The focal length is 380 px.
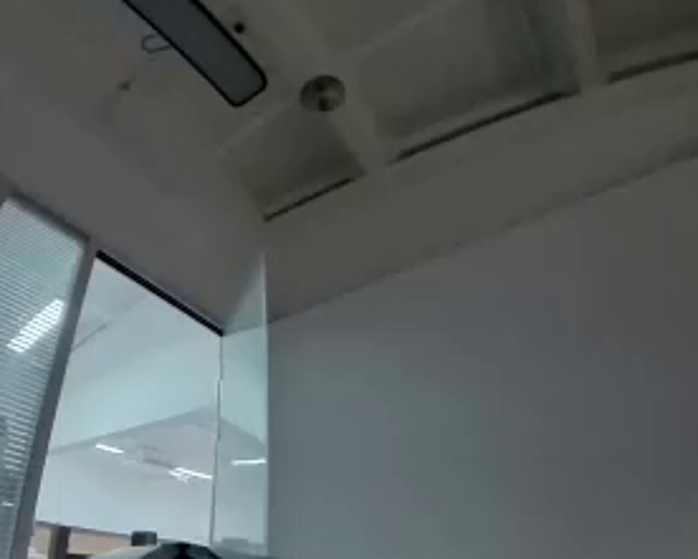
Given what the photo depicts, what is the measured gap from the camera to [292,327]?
7.204 feet

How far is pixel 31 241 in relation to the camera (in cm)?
104.9

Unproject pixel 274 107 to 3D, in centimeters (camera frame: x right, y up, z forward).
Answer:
(-30.5, 82.1, 177.8)

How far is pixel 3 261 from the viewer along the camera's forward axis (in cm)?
91.1

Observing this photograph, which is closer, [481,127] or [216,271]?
[216,271]

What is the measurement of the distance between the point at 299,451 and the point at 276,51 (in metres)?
2.17

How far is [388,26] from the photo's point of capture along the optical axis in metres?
2.19

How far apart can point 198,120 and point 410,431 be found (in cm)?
223.8

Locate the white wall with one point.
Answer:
(605, 443)

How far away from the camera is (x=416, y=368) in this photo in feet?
5.86

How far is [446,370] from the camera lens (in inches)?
67.95

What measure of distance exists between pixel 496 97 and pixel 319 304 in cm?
182.6

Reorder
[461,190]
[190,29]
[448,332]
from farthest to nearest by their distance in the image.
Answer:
[461,190] > [448,332] > [190,29]

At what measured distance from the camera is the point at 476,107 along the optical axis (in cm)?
265.6

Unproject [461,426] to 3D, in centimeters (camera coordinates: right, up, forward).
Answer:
(48.7, -57.5, 157.6)

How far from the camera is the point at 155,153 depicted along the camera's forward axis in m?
2.01

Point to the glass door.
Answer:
(244, 426)

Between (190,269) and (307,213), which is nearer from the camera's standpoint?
(190,269)

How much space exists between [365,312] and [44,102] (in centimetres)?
189.6
